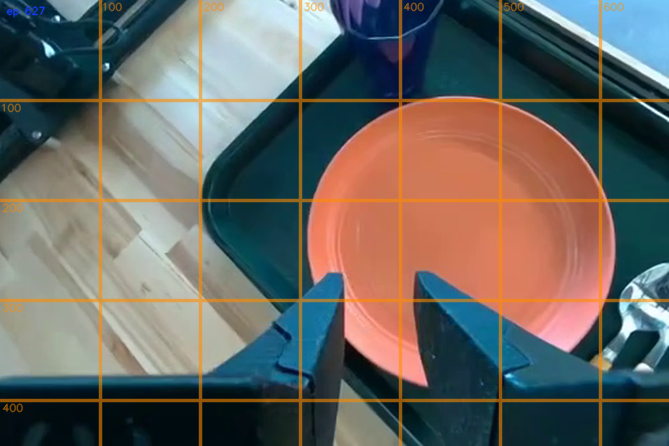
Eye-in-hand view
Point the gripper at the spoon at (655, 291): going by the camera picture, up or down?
Down
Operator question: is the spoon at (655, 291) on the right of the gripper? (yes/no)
Yes
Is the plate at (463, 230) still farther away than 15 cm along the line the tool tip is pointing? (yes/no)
Yes
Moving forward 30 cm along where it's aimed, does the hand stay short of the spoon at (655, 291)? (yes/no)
No
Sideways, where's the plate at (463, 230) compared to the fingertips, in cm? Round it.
Right by 10 cm
